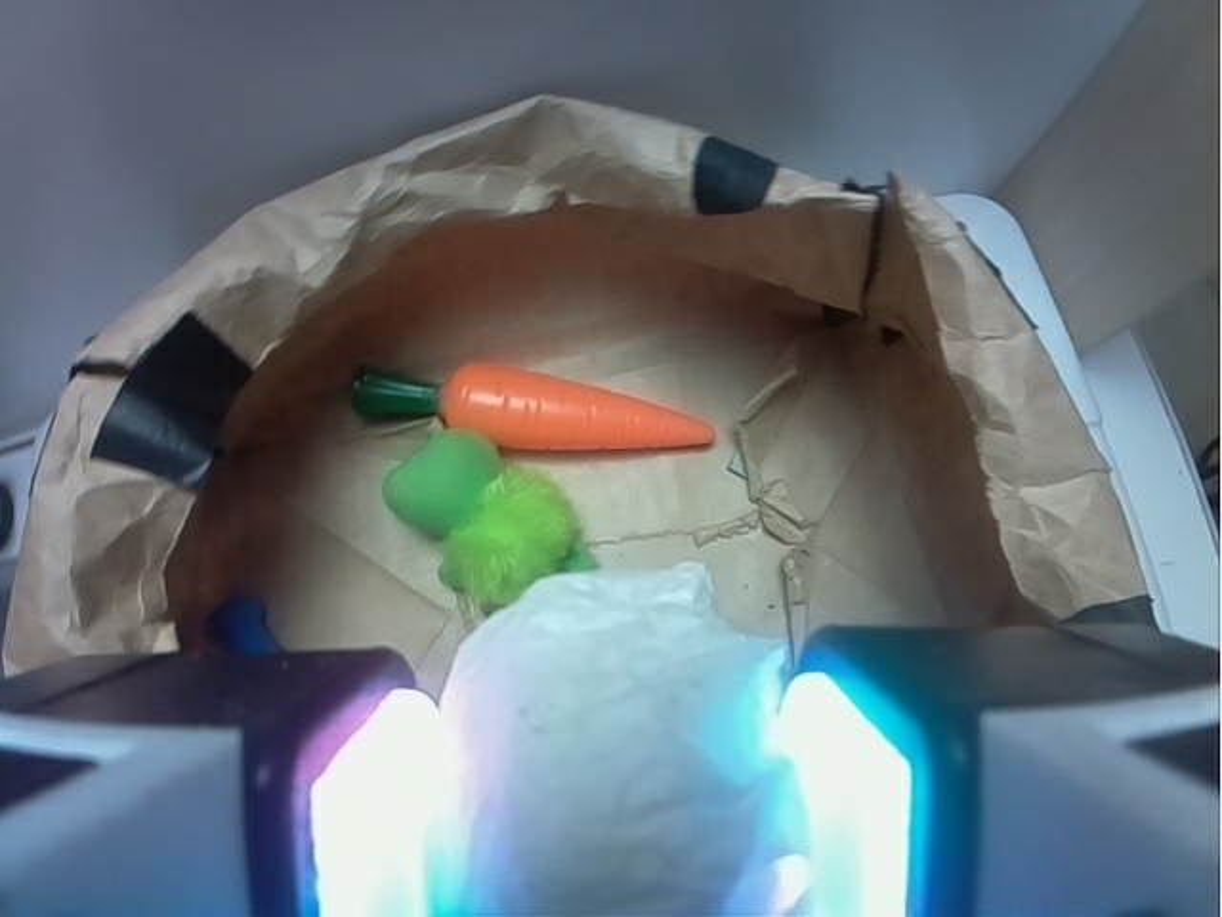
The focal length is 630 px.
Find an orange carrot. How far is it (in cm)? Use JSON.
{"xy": [571, 407], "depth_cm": 24.7}
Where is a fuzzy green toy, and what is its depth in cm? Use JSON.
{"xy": [510, 535], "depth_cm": 21.9}
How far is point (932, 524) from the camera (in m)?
0.23
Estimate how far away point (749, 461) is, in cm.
24.8
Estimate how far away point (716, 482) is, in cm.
24.8
